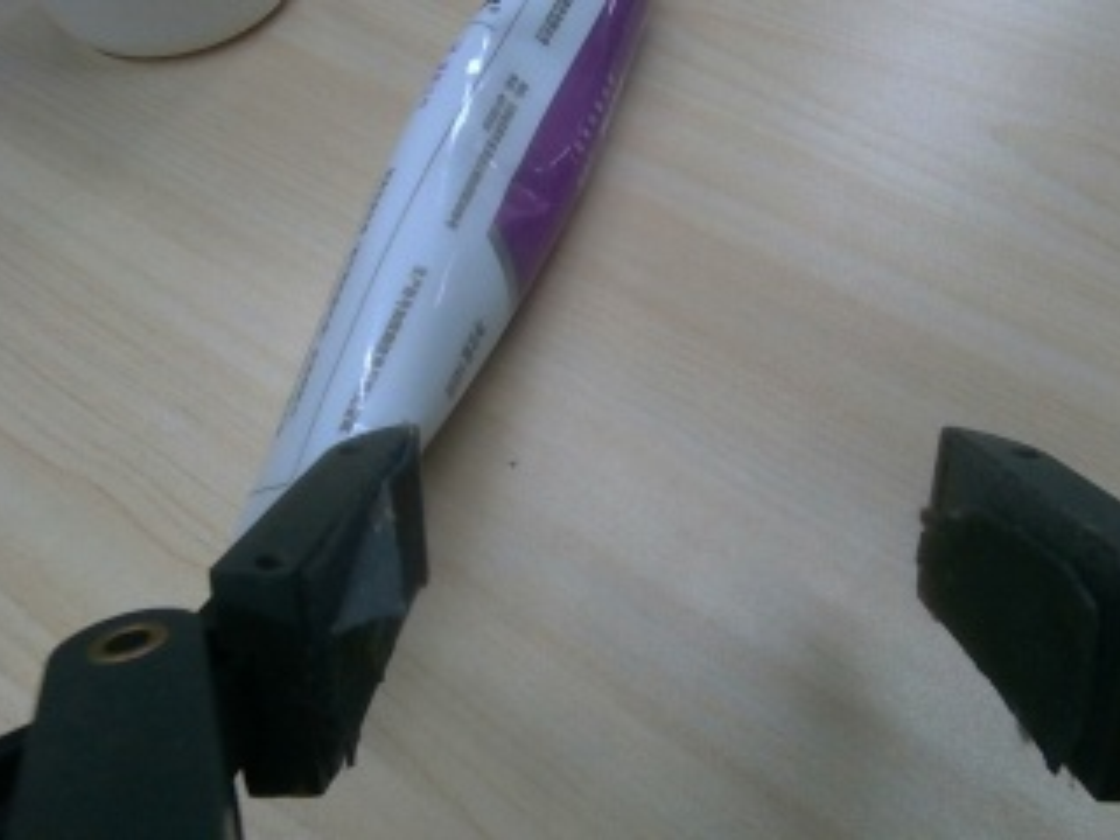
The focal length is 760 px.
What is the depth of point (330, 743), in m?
0.067
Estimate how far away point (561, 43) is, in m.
0.164
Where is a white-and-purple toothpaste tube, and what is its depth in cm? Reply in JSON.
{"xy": [488, 166], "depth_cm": 14.4}
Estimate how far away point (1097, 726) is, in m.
0.068
